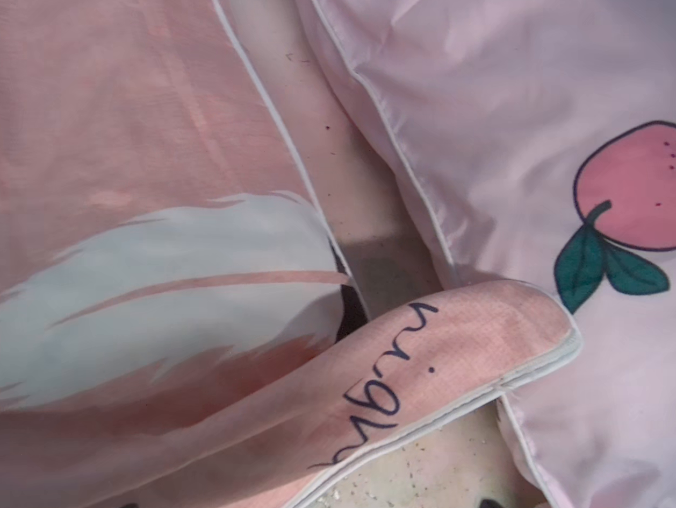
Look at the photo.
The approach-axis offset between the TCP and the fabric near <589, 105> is 11 cm.
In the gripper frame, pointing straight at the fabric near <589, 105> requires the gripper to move up.
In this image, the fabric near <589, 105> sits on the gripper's right.
